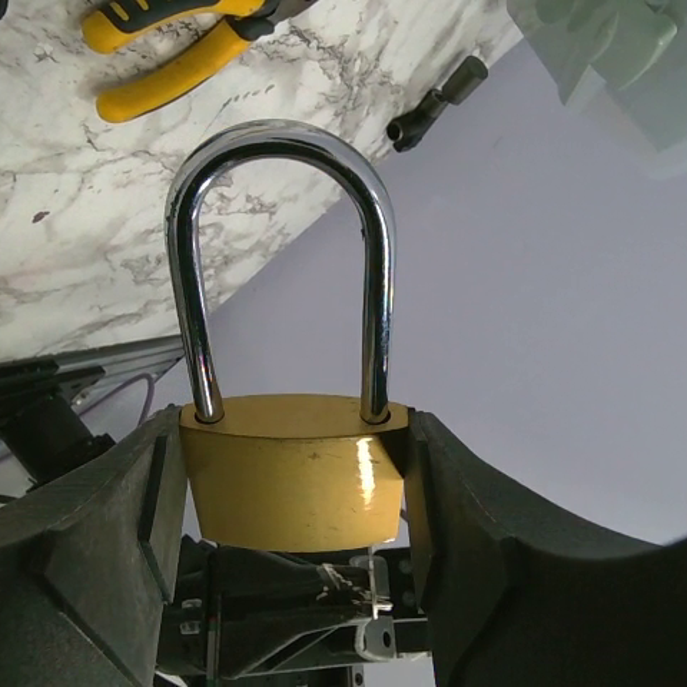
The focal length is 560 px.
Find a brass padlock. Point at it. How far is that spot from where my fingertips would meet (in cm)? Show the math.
Where the fingertips would meet: pixel (298, 421), depth ≈ 14.9 cm
Brass padlock: pixel (292, 471), depth ≈ 13.2 cm
Forward = object depth − fingertip depth = 13.2 − 14.9 = -1.7 cm
Right of the fingertips ≈ -0.1 cm
Down from the fingertips ≈ 1.0 cm
Distance = √(forward² + right² + down²) = √((-1.7)² + (-0.1)² + 1.0²) = 2.0 cm
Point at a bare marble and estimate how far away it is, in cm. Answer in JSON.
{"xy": [12, 208], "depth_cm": 26.8}
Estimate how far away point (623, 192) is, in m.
0.676
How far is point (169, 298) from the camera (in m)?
0.564
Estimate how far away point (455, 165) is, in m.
0.703
